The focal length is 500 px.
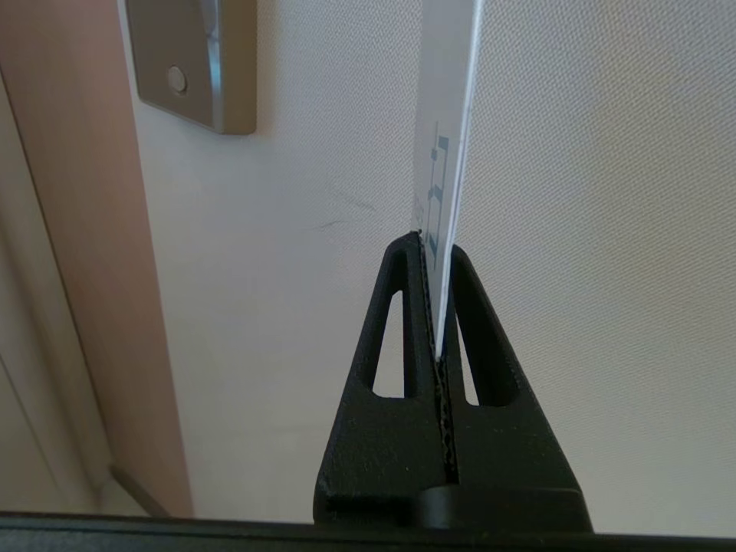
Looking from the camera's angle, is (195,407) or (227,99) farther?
(195,407)

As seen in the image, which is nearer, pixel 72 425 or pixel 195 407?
pixel 195 407

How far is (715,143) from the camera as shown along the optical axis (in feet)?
0.465

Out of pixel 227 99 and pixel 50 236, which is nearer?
pixel 227 99

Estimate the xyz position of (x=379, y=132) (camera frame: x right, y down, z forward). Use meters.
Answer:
(0.005, -0.060, 0.206)

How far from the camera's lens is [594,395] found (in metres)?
0.204

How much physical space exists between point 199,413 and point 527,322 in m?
0.347

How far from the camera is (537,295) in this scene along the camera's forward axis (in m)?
0.198

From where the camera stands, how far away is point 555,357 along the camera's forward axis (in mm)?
207

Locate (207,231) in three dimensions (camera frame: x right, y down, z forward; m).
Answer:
(-0.101, -0.028, 0.314)

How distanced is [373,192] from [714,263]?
0.132 metres

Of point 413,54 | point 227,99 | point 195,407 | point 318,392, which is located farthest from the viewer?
point 195,407

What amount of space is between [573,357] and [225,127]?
189 mm

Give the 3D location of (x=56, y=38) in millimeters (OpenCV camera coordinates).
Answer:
(-272, -207, 434)

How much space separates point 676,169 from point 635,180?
1.2 cm

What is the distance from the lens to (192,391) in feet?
1.448

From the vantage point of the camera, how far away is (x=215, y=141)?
0.271 meters

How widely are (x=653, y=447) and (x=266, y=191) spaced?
0.709 ft

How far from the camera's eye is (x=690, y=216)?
0.506 feet

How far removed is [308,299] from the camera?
28.4 centimetres

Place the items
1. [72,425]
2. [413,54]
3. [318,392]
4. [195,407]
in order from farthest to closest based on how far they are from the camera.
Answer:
[72,425], [195,407], [318,392], [413,54]

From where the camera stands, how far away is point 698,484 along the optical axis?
0.638 feet

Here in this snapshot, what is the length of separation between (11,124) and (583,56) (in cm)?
63.3
